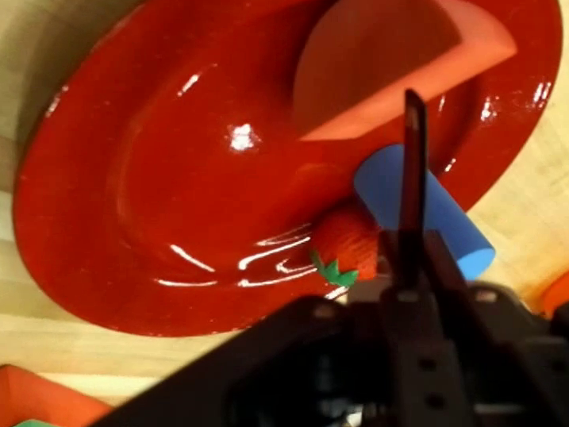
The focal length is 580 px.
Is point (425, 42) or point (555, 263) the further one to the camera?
point (555, 263)

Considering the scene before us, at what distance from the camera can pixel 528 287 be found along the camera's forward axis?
24.00 inches

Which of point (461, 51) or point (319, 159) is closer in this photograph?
point (461, 51)

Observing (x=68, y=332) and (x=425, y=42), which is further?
(x=68, y=332)

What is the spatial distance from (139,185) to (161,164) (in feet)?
0.046

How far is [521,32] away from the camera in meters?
0.267

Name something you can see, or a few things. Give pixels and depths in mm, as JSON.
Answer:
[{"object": "strawberry", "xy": [344, 239], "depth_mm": 330}]

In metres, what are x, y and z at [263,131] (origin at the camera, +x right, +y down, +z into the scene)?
(-0.010, -0.038, 0.269)

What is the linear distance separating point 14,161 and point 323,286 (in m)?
0.211

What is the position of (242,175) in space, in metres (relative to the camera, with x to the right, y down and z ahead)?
(-0.020, -0.019, 0.286)

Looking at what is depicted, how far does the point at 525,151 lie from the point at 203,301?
22.7cm

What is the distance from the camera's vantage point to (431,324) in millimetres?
114

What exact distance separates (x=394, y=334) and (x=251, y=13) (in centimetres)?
14.4

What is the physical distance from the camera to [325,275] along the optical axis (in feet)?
1.109

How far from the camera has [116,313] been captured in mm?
307

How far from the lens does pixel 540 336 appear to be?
0.107 meters

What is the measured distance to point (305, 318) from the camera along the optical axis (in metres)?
0.115

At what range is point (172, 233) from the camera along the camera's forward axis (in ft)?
0.967
